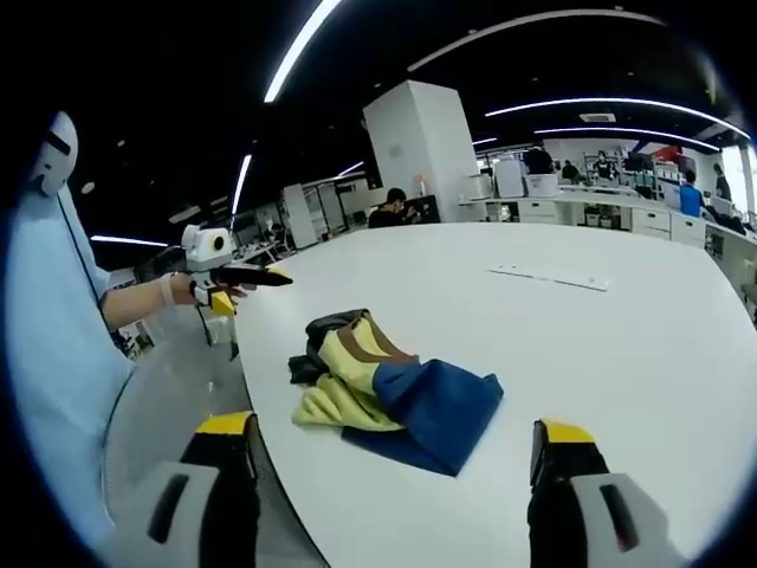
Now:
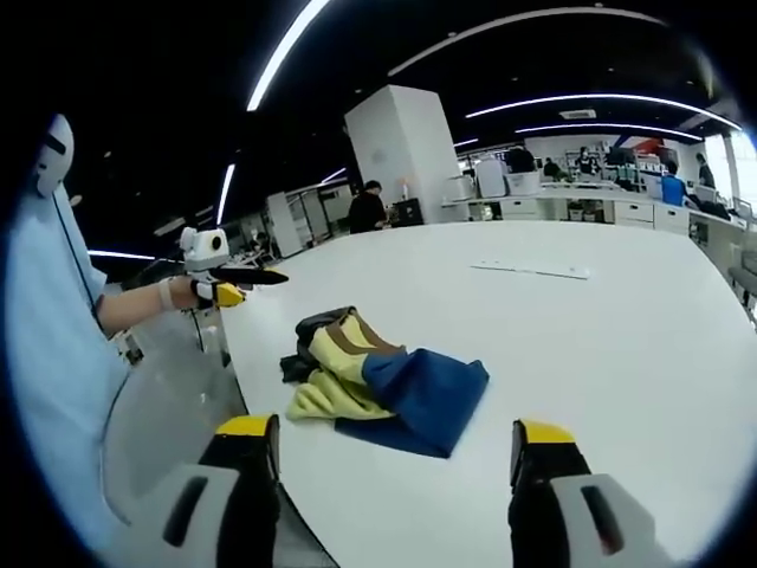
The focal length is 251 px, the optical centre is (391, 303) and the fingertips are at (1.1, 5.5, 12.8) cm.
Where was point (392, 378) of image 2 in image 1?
[403, 391]
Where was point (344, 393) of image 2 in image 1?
[353, 402]
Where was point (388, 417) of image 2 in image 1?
[397, 429]
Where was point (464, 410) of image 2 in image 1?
[475, 426]
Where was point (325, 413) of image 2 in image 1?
[333, 420]
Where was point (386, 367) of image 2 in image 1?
[398, 378]
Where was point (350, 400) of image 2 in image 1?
[359, 410]
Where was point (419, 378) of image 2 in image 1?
[431, 389]
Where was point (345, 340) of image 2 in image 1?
[357, 346]
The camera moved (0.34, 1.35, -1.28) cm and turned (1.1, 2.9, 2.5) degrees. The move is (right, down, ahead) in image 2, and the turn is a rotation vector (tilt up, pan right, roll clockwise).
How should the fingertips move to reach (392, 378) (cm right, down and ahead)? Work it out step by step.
Same point in image 1: (403, 391)
Lens distortion: small
Corrected for the turn = (403, 391) rotated by (-1.1, -2.9, -2.5) degrees = (394, 396)
Shift in y = 396 - 378 = 18 px
Pixels from centre = 396 - 303 = 93 px
Depth = (focal length × move down - pixels from centre × move ahead) / shift = (251 × 1.35 - 93 × (-1.28)) / 18 = (338.85 - (-119.04)) / 18 = 457.89 / 18 = 25.4 cm
Right of the camera ≈ 0.2 cm
Down from the camera ≈ 7.9 cm
From the fingertips = (right, down, depth) - fingertips = (0.2, 7.9, 25.4) - (1.1, 5.5, 12.8) = (-0.9, 2.4, 12.6) cm
Between the fingers? no
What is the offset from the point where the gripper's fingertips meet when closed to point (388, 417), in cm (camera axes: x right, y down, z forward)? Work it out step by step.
Same point in image 1: (397, 429)
Lens distortion: too large to triangulate
Depth by eye ≈ 24.4 cm
Right of the camera ≈ -0.3 cm
Down from the camera ≈ 11.9 cm
From the fingertips = (right, down, depth) - fingertips = (-0.3, 11.9, 24.4) - (1.1, 5.5, 12.8) = (-1.4, 6.4, 11.6) cm
Between the fingers? no
